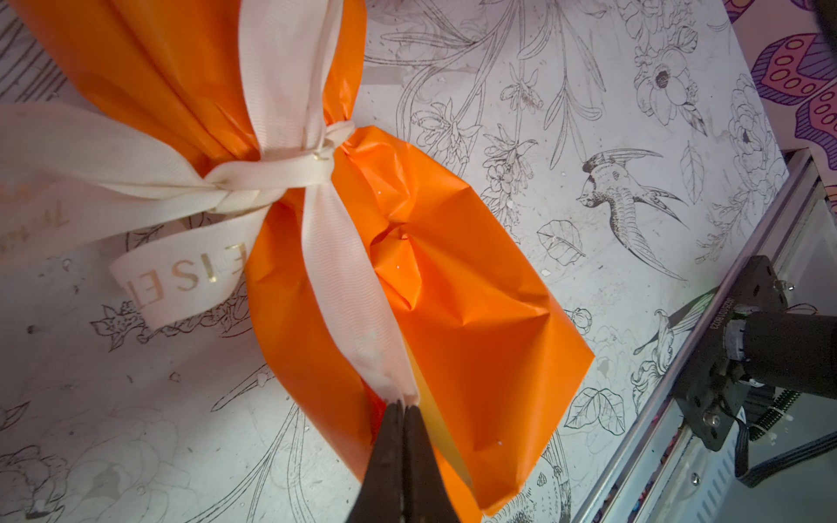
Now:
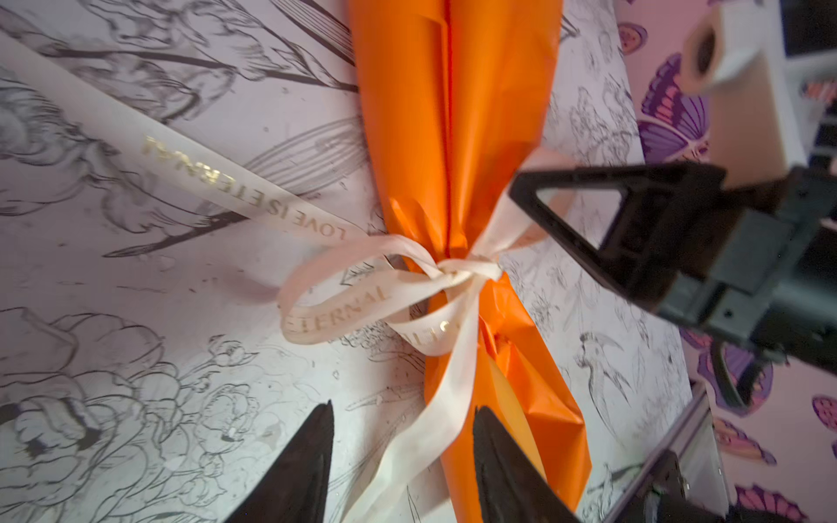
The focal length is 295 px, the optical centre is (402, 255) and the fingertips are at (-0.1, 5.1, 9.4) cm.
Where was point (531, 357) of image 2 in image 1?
[453, 244]
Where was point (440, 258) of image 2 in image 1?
[215, 164]
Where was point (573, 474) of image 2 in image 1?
[536, 385]
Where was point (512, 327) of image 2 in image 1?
[429, 204]
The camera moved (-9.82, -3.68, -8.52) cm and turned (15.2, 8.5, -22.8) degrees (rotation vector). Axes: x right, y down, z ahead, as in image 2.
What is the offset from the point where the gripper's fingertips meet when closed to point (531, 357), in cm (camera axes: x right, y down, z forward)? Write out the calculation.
Same point in image 1: (453, 244)
Lens distortion: small
Corrected for the turn = (453, 244) rotated by (-15.2, -8.5, 22.8) degrees = (395, 334)
Shift in x = 395 - 531 = -136 px
Pixels from centre = 395 - 402 = -7 px
Depth = (focal length · move right - pixels from centre · move ahead) / shift = (295 · (-9.82) - (-7) · (-8.52)) / (-136) = (-2896.9 - 59.64) / (-136) = -2956.54 / (-136) = 21.7 cm
Right of the camera ≈ 9.7 cm
Down from the camera ≈ 7.1 cm
From the fingertips = (right, down, depth) - fingertips = (9.7, 7.1, 21.7) - (-0.1, 5.1, 9.4) = (9.8, 2.0, 12.3) cm
Would closing now pinch that exact spot? no
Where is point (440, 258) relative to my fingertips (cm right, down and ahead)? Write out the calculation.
Same point in image 1: (215, 164)
Lens distortion: small
Corrected for the turn = (215, 164) rotated by (-15.2, -8.5, 22.8) degrees = (204, 164)
Shift in x = 204 - 440 = -236 px
Pixels from centre = 204 - 402 = -198 px
Depth = (focal length · move right - pixels from centre · move ahead) / shift = (295 · (-9.82) - (-198) · (-8.52)) / (-236) = (-2896.9 - 1686.96) / (-236) = -4583.86 / (-236) = 19.4 cm
Right of the camera = (x - centre x) · depth / focal length = (440 - 402) · 19.4 / 295 = 2.5 cm
Down from the camera = (y - centre y) · depth / focal length = (258 - 255) · 19.4 / 295 = 0.2 cm
From the fingertips = (right, down, depth) - fingertips = (2.5, 0.2, 19.4) - (-0.1, 5.1, 9.4) = (2.6, -4.9, 10.0) cm
Would closing now pinch that exact spot? no
